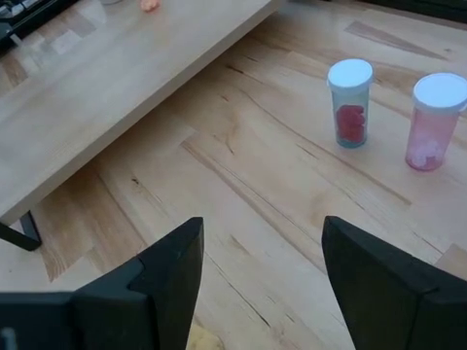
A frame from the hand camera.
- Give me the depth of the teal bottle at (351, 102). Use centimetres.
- Its depth is about 20.2 centimetres.
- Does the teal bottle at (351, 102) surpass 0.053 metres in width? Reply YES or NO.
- NO
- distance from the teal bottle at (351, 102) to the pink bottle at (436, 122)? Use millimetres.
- Somewhere around 49 millimetres.
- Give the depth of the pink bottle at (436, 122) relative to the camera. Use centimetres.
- Its depth is about 17.5 centimetres.
